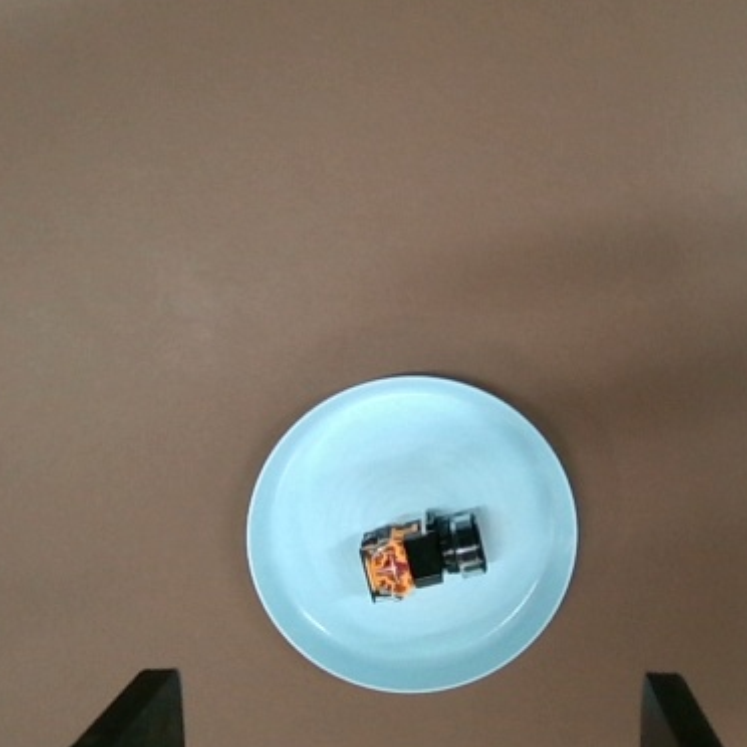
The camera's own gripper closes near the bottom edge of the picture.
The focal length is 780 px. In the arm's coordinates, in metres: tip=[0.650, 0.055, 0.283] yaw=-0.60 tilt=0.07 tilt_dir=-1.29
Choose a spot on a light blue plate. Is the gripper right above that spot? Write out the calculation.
Light blue plate: pixel (390, 450)
Going straight down, the gripper lands at: (417, 465)
Offset right in the picture ≈ -0.014 m
Offset up in the picture ≈ 0.008 m
Picture right, in the arm's axes = (cos(yaw), sin(yaw)) = (cos(-0.60), sin(-0.60)) = (0.825, -0.565)
Picture up, in the arm's axes = (-sin(yaw), cos(yaw)) = (0.565, 0.825)
Move = offset right × picture right + offset up × picture up = -0.014 × (0.825, -0.565) + 0.008 × (0.565, 0.825) = (-0.007, 0.015) m
Goal = tip + move = (0.650, 0.055) + (-0.007, 0.015) = (0.643, 0.070) m
Length of the move = √((-0.007)² + 0.015²) = 0.017 m
Lined up (within 0.02 m)? 0.017 < 0.02, so yes
